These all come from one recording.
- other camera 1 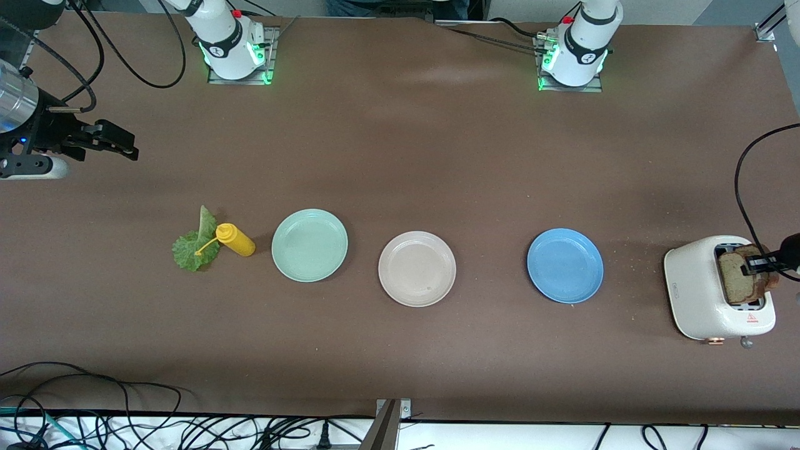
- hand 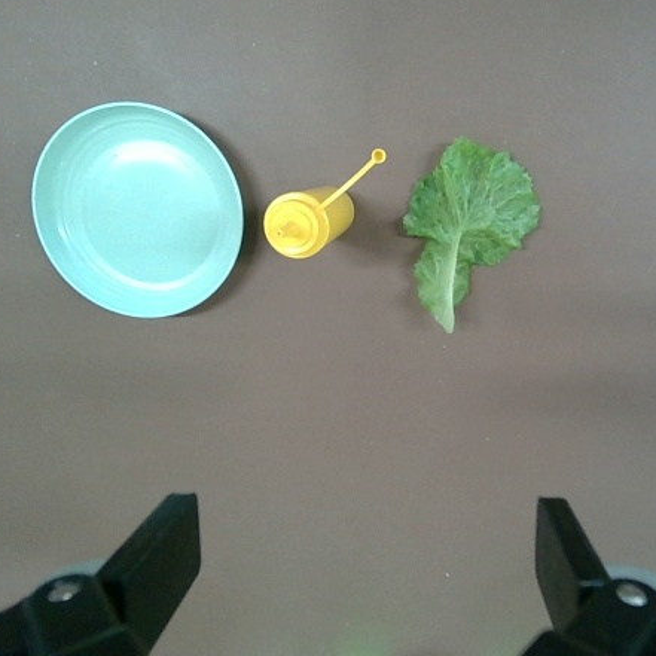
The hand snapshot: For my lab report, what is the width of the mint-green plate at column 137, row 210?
19.8 cm
